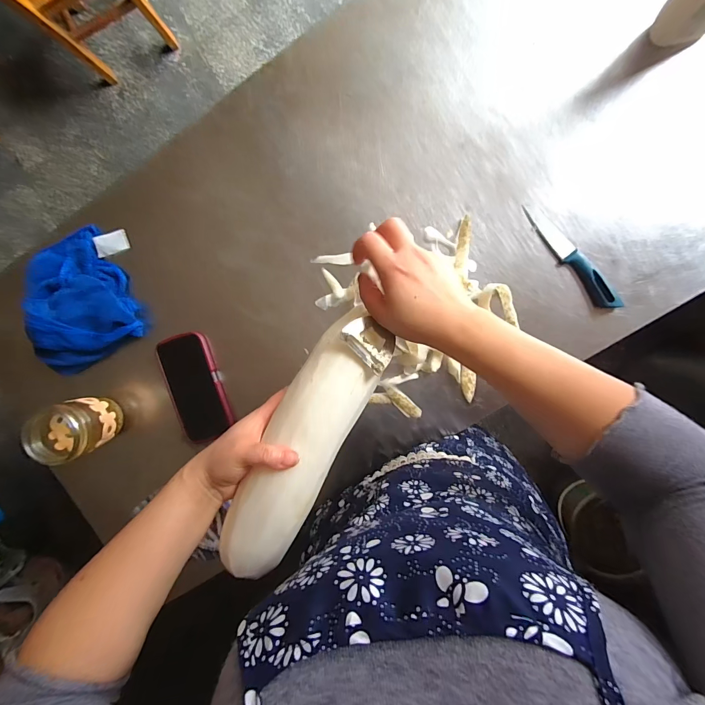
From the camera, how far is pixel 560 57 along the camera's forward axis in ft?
1.53

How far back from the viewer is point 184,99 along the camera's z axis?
4.428 ft

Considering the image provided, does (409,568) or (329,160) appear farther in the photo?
(329,160)

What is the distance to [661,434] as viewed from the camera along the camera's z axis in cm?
24.4

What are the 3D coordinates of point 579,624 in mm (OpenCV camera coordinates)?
(106, 127, 165)

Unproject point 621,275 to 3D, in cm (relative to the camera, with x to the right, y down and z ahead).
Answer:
(37.6, -10.8, 49.3)

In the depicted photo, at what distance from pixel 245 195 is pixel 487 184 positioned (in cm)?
35.6

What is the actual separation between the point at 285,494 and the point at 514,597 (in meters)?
0.20

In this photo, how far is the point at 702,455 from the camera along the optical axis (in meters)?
0.23

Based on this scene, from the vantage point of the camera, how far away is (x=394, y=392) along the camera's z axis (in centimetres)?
51.9

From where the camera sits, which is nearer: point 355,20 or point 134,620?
point 134,620

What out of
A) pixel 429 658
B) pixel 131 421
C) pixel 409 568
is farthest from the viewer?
pixel 131 421

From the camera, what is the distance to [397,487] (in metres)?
0.37

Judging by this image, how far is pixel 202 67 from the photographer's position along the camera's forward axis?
1331mm

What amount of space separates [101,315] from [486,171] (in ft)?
1.98

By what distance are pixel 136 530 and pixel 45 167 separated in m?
1.85

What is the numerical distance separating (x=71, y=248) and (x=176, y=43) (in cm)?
130.2

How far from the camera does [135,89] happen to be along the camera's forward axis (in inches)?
54.03

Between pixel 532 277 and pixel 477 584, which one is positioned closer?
pixel 477 584

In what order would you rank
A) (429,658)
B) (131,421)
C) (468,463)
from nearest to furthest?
(429,658) < (468,463) < (131,421)

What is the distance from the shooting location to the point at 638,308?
49.4cm

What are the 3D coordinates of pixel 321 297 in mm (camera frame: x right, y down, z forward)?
(-47, -81, 525)

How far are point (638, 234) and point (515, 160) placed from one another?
0.20 m
